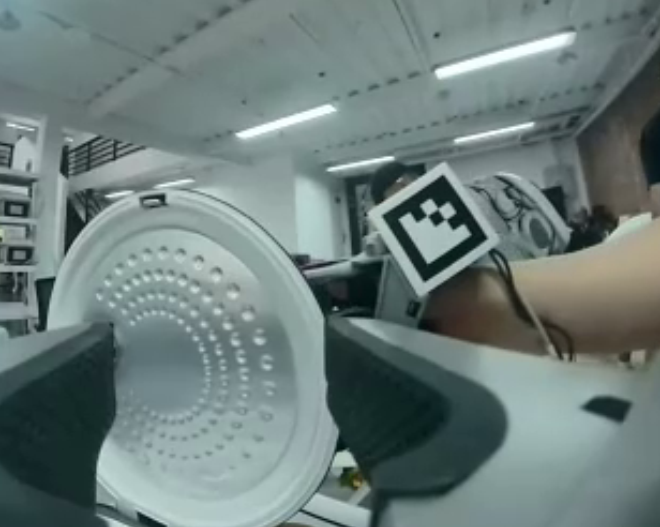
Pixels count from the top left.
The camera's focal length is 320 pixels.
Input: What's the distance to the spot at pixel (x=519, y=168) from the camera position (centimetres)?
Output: 498.4 cm
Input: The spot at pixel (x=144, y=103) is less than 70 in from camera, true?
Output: no
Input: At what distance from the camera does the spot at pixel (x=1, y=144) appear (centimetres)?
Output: 489.8 cm
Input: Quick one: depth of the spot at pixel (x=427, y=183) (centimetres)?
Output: 22.3 cm
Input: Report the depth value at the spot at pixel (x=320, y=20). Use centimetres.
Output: 205.3 cm
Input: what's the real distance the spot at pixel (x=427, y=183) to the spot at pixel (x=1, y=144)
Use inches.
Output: 379.0 in
